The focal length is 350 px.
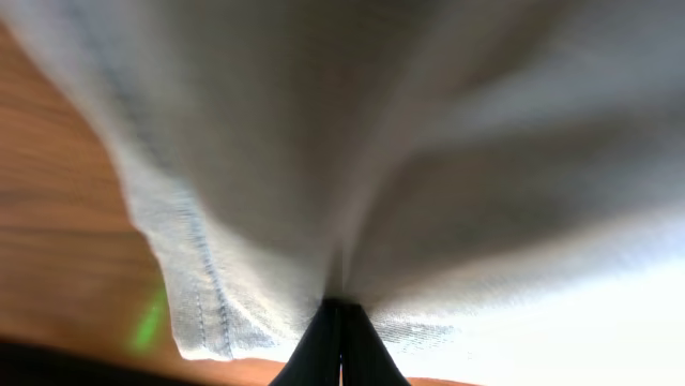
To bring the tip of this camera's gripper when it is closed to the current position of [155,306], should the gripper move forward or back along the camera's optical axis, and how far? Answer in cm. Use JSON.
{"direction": "forward", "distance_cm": 2.7}

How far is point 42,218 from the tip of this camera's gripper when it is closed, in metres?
0.08

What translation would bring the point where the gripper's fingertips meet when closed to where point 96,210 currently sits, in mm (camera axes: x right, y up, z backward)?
(-55, 30, 18)

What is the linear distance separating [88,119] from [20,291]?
0.375 feet

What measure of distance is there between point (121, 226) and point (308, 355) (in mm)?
55

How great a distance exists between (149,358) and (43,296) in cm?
7.7

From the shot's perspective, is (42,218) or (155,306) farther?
(155,306)

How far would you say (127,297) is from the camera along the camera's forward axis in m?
0.12

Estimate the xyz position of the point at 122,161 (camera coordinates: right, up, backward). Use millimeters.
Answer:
(-44, 7, -69)

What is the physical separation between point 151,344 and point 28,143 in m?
0.14

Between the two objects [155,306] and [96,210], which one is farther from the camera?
[155,306]

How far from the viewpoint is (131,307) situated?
12.6 centimetres

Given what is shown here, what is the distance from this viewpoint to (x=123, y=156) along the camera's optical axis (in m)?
0.07

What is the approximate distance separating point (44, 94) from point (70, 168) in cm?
1.8

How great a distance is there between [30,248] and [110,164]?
0.185 feet

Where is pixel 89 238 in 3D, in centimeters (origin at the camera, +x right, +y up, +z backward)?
(-6.5, -1.1, -8.9)

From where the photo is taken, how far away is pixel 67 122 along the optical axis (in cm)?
5.7

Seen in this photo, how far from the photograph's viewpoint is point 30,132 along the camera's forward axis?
0.06 metres

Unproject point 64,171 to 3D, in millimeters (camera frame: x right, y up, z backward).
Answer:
(-55, 5, -67)

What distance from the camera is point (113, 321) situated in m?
0.14

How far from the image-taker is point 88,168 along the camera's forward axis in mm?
66

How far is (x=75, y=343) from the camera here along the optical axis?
0.19 metres

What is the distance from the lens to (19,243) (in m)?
0.10
